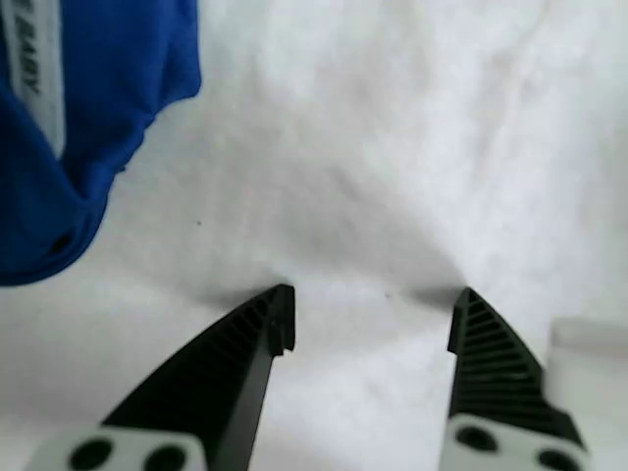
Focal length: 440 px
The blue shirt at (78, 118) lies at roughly 3in from the camera.
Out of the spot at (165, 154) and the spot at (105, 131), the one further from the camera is the spot at (165, 154).
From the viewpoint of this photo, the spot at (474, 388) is 4in away.
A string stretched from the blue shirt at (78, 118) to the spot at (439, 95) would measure 3in.
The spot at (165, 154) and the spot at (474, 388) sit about 3in from each other.
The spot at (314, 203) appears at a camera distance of 4in.
